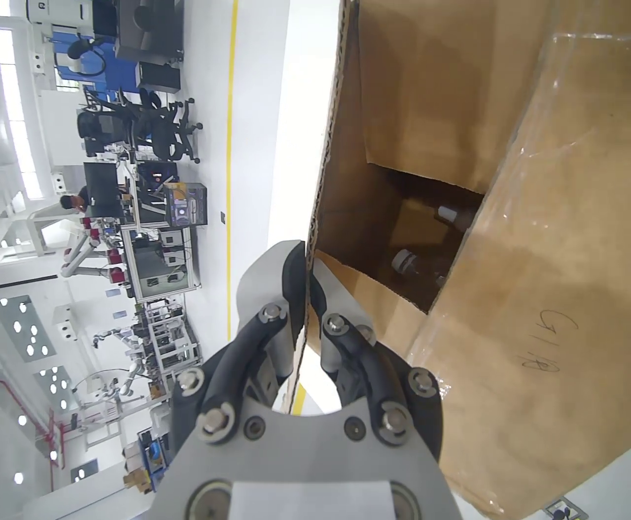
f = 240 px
est. distance the surface at [258, 347] to the surface at [143, 48] (m): 3.78
spatial distance the surface at [150, 77] to the surface at [120, 47] (m): 0.40
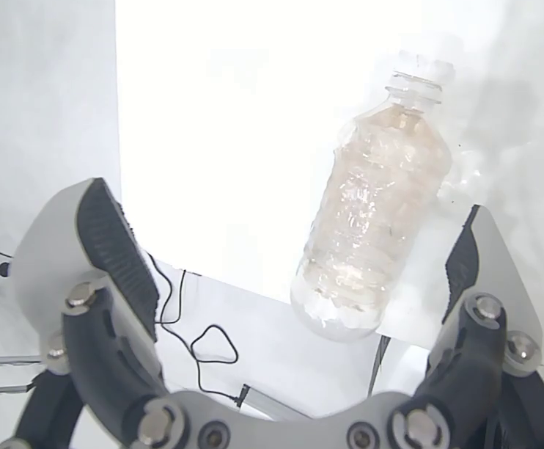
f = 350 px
est. distance the plastic bottle near [373, 218] to the surface at [139, 220] (m): 0.22
spatial distance the surface at [435, 50] to the surface at [212, 91] (m): 0.16
